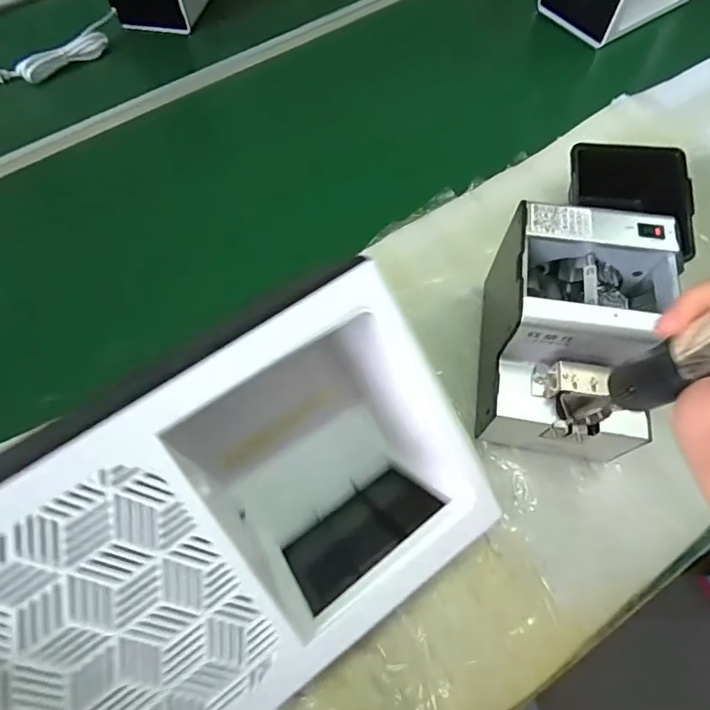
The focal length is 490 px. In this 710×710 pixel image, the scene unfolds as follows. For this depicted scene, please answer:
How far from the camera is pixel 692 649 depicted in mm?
635

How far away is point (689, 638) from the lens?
63.9 centimetres

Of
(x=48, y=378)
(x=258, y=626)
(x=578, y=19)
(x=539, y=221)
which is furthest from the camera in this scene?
(x=48, y=378)

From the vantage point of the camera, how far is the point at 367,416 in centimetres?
46.8

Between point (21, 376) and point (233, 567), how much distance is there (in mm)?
767

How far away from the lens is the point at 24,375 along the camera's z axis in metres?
0.842

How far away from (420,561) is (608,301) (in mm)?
295

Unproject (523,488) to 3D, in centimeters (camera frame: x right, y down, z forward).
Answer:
(15.4, 12.4, 46.1)

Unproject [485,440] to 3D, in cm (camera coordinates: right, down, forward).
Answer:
(12.6, 8.4, 48.4)

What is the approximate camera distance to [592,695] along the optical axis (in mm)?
679

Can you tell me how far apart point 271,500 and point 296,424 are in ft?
0.230

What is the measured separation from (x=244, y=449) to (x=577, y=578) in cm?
30.7

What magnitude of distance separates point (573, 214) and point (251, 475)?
0.349 m

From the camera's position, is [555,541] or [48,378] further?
[48,378]

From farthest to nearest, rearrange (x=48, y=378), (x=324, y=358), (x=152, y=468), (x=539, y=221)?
(x=48, y=378)
(x=324, y=358)
(x=539, y=221)
(x=152, y=468)

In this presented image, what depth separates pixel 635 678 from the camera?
663 millimetres

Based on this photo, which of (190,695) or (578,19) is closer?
(190,695)

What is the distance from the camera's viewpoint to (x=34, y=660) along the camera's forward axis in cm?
24.3

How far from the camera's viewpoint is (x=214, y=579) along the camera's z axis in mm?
274

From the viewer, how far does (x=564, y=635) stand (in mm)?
416

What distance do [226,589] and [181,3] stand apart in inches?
34.94

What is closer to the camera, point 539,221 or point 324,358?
point 539,221

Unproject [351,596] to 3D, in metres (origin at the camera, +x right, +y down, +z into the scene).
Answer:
(-0.003, 0.155, 0.317)
